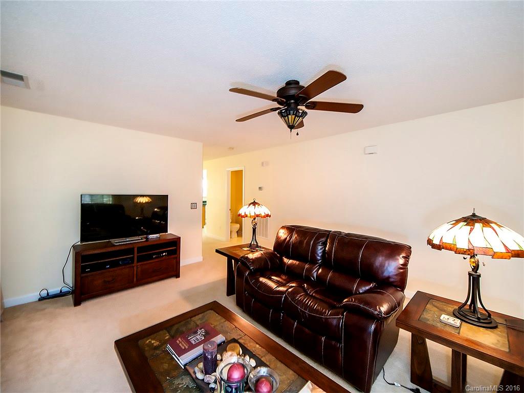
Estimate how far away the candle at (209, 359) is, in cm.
109.9
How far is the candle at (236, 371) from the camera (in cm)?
95.0
